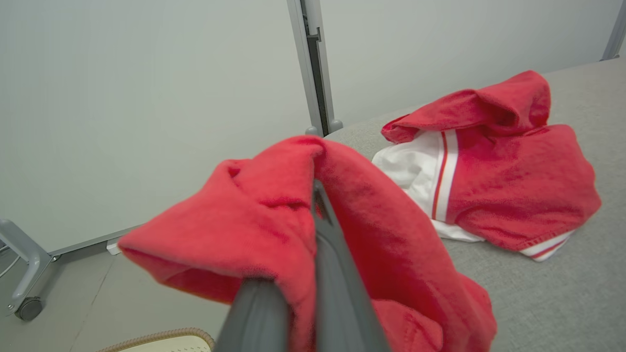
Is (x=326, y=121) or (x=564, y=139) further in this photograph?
(x=326, y=121)

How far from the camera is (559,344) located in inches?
6.58

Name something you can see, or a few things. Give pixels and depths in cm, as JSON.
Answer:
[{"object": "basket", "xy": [144, 339], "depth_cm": 41.5}]

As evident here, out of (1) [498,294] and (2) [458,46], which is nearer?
(1) [498,294]

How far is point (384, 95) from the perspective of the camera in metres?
0.768

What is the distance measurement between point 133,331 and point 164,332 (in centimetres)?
27.6

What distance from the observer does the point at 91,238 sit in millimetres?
780

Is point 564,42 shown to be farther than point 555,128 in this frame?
Yes

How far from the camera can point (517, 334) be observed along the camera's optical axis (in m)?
0.178

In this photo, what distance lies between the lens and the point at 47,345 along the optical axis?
1.936ft

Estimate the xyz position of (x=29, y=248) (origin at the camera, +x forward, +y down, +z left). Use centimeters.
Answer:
(72.3, 22.8, 88.4)

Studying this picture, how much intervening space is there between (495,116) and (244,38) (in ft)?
1.846

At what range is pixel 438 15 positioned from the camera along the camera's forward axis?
0.666m

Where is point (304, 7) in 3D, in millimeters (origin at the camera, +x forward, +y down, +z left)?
(598, -401, 22)

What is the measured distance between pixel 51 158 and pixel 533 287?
0.962m

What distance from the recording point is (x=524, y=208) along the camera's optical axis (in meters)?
0.209

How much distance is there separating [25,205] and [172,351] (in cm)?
65.6

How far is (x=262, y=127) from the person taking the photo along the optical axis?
2.389 ft
